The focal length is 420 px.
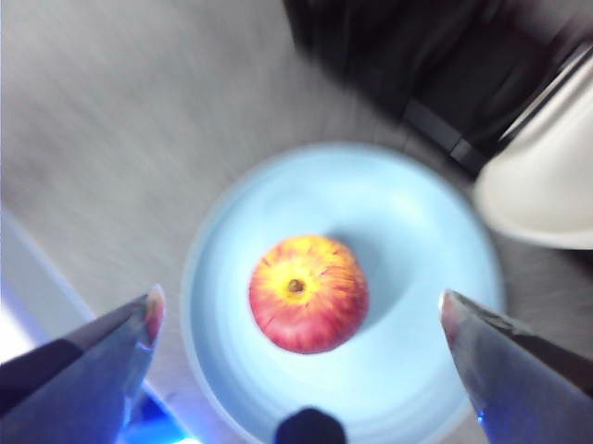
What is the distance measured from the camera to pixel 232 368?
0.915 feet

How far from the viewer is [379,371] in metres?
0.271

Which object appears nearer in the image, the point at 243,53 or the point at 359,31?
the point at 359,31

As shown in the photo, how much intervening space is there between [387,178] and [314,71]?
0.108 metres

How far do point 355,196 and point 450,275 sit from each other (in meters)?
0.082

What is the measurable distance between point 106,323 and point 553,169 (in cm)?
21.5

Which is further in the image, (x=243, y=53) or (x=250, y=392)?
(x=243, y=53)

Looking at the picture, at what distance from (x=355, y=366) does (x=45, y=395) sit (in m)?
0.236

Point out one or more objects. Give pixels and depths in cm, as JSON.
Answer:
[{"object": "plate", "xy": [409, 240], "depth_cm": 28.2}, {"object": "apple", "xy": [309, 294], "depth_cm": 22.2}]

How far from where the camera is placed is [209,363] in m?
0.274

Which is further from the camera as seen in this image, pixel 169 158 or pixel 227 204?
pixel 169 158

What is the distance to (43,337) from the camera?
0.316 m

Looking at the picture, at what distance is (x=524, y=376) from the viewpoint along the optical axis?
0.073 metres

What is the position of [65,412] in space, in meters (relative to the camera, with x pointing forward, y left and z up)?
(0.065, 0.037, -0.030)

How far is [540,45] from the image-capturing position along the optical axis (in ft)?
0.947

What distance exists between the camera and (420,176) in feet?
0.889

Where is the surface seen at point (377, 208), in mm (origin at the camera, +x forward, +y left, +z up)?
(289, -51, 8)

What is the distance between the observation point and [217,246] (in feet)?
0.939
